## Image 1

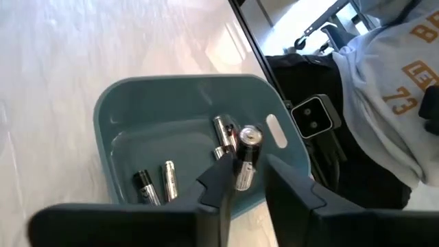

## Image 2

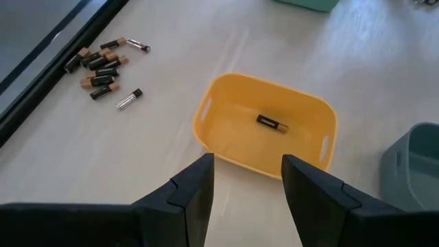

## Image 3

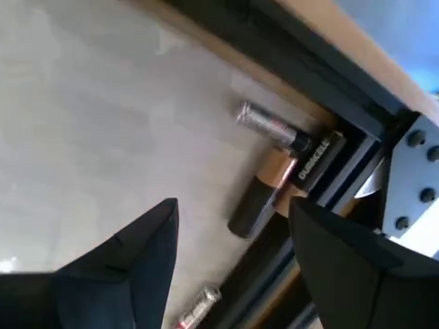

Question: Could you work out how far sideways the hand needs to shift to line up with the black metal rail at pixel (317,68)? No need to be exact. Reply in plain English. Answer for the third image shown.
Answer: For the black metal rail at pixel (317,68): 3 cm to the right.

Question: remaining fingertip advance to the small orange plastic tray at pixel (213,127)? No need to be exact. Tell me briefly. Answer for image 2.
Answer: I'd say 19 cm.

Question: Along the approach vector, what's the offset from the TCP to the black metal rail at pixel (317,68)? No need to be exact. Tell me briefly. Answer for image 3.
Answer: Approx. 3 cm.

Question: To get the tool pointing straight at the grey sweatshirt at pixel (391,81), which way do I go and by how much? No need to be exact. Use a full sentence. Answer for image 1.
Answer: Move 25 cm to the right and 0 cm up to align with the grey sweatshirt at pixel (391,81).

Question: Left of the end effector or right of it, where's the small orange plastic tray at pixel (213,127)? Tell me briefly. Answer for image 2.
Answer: Easy: left.

